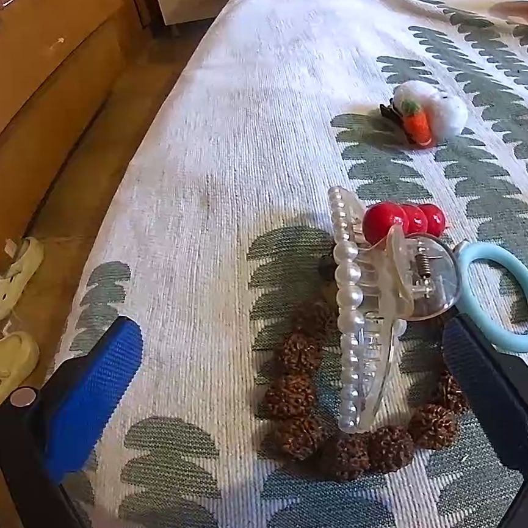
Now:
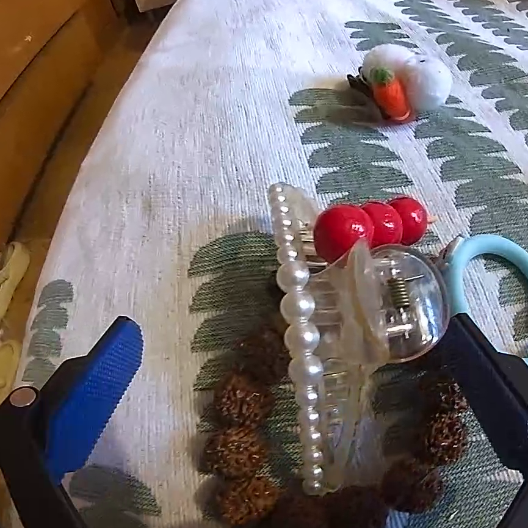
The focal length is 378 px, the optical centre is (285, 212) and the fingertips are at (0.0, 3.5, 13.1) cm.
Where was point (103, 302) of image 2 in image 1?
[164, 280]
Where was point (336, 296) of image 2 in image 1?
[375, 274]
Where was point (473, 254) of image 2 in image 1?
[474, 257]
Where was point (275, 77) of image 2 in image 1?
[318, 102]
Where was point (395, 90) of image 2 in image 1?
[421, 120]
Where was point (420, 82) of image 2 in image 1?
[442, 115]
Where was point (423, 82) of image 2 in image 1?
[445, 115]
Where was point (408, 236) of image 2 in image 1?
[431, 231]
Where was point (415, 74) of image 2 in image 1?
[438, 108]
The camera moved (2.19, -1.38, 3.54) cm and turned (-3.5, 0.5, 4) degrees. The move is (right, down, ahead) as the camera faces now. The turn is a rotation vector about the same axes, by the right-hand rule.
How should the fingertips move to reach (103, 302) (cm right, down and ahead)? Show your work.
In image 1: (164, 280)
Lens distortion: too large to triangulate
Depth: about 16.2 cm
Right of the camera: about -8.7 cm
Down from the camera: about 4.3 cm
Offset = (right, down, depth) - fingertips = (-8.7, 4.3, 16.2) - (0.0, 3.5, 13.1) = (-8.7, 0.8, 3.1) cm
Between the fingers? no
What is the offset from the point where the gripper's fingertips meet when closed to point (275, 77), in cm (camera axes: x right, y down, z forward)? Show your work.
In image 1: (318, 102)
Lens distortion: small
Without the rotation = (318, 102) rotated by (3.5, -0.5, -4) degrees = (307, 75)
Parallax in x = 307 - 275 = 32 px
Pixels from centre = 307 - 285 = 22 px
Depth = (focal length * move right - pixels from centre * move ahead) / parallax = (378 * 2.19 - 22 * 3.54) / 32 = (827.82 - 77.88) / 32 = 749.94 / 32 = 23.4 cm
Right of the camera: about -0.6 cm
Down from the camera: about -8.7 cm
Offset = (right, down, depth) - fingertips = (-0.6, -8.7, 23.4) - (0.0, 3.5, 13.1) = (-0.6, -12.2, 10.3) cm
Between the fingers? no
